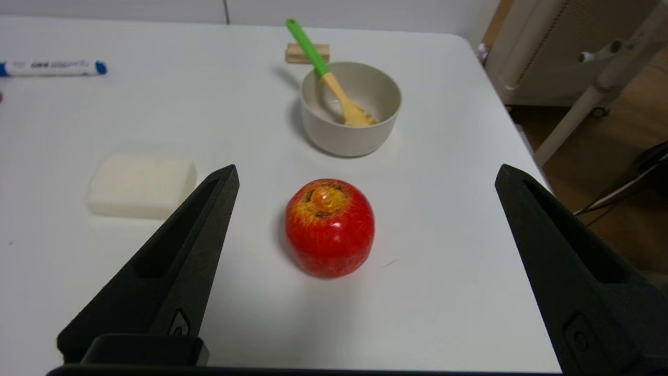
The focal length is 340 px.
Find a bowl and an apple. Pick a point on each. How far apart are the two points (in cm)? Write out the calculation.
Bowl: pixel (348, 141), depth ≈ 36.1 cm
Apple: pixel (329, 226), depth ≈ 25.6 cm
Offset in the image plane ≈ 8.2 cm
Depth offset = 36.1 − 25.6 = 10.5 cm
Distance = √(offset in the image plane² + depth offset²) = √(8.2² + 10.5²) = 13.3 cm
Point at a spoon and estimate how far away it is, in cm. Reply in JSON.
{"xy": [328, 78], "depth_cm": 39.2}
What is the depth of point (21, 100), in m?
0.402
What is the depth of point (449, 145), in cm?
42.5
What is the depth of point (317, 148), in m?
0.401
